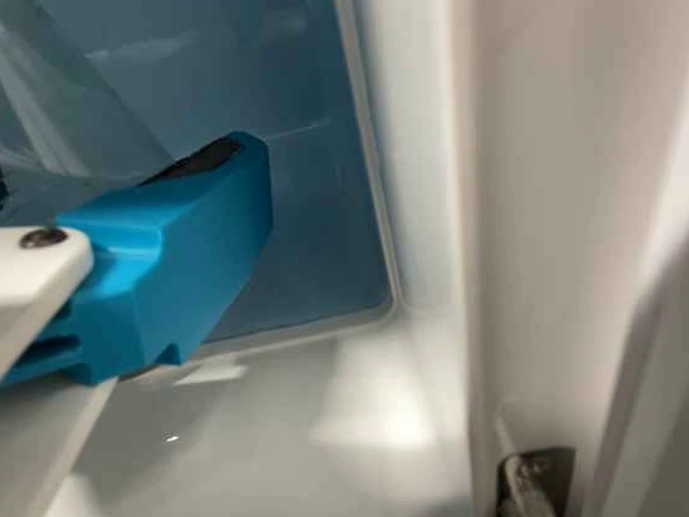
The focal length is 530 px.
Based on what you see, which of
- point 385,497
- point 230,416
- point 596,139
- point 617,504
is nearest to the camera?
point 596,139

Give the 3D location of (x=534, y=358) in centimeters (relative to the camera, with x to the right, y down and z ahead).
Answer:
(2.4, 1.2, 6.7)

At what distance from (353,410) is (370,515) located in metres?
0.027

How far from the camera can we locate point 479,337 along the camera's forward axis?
6.6cm

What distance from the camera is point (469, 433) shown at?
0.080m

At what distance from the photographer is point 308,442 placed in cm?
14.2

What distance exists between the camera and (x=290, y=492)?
0.440ft

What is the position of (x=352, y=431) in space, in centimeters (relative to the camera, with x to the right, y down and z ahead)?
(0.2, 4.6, 14.2)

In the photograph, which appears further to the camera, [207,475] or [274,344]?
[274,344]

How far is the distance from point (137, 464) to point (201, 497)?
22 millimetres

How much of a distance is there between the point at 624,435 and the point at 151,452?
124 millimetres

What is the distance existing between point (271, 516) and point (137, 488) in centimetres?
3.8

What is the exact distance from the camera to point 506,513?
91mm

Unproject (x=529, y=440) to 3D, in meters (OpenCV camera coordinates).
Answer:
(0.027, 0.027, 0.079)

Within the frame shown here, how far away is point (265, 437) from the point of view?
0.145 metres

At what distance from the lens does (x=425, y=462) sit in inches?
5.18

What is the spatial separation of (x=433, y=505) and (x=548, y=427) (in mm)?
59

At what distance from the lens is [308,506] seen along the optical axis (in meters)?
0.131

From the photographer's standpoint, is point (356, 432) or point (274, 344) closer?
point (356, 432)

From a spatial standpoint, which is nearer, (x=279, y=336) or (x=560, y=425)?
(x=560, y=425)

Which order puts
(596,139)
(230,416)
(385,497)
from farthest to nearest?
(230,416), (385,497), (596,139)

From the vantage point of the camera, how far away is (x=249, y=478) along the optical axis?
0.138m

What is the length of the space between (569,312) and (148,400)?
135 millimetres
